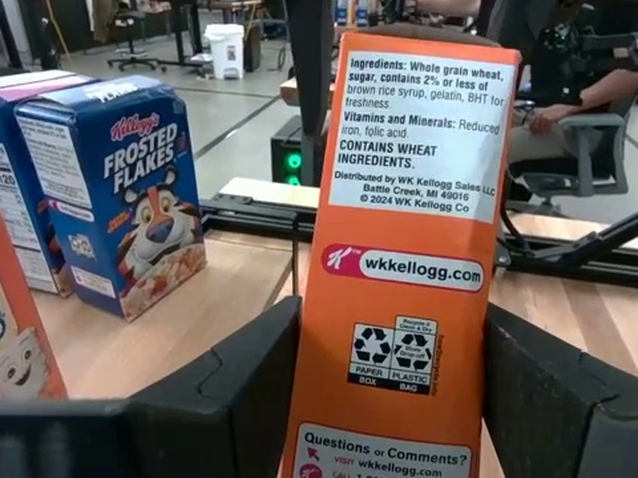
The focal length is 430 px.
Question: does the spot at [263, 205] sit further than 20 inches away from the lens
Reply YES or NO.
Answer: YES.

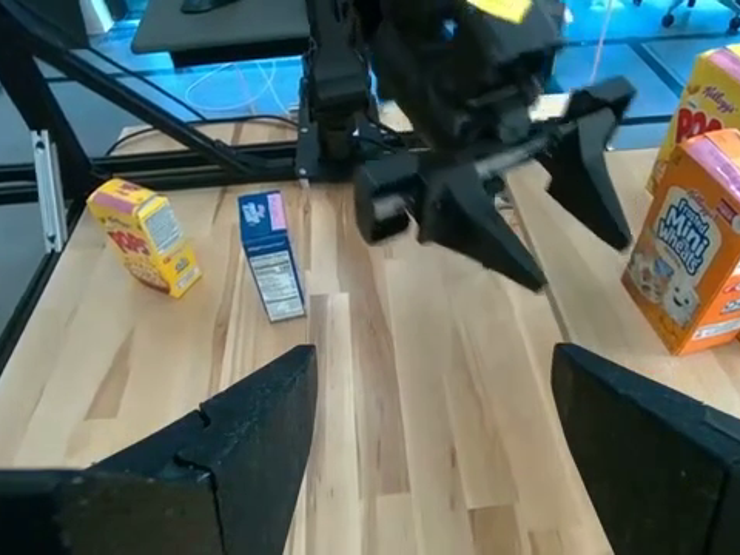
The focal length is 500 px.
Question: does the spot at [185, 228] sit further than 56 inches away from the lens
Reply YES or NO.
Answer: NO.

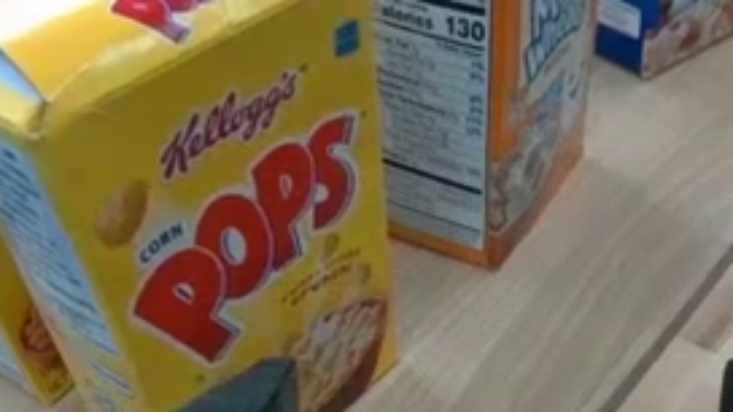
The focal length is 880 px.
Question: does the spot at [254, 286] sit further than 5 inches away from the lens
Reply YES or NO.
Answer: YES.

